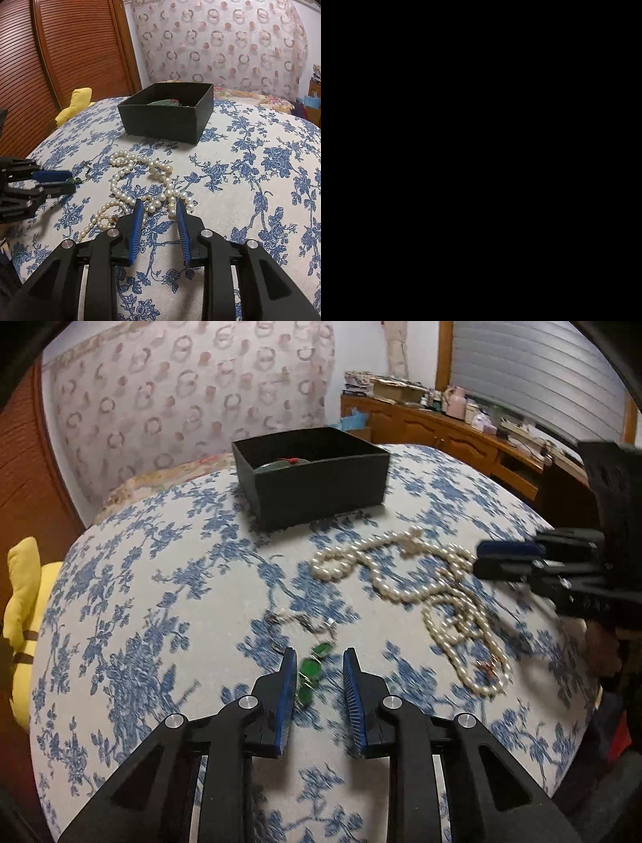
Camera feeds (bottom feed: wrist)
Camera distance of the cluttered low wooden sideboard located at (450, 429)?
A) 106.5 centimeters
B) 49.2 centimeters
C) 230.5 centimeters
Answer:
A
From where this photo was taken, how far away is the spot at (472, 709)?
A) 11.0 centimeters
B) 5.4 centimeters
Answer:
A
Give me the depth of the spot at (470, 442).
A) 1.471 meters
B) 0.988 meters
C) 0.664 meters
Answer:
B
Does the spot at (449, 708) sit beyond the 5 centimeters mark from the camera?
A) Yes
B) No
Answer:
A
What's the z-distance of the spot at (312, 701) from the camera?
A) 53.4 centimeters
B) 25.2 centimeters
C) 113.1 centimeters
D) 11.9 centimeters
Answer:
D
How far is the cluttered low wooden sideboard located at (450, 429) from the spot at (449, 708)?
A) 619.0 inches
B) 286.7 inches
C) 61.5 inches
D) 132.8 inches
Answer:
C
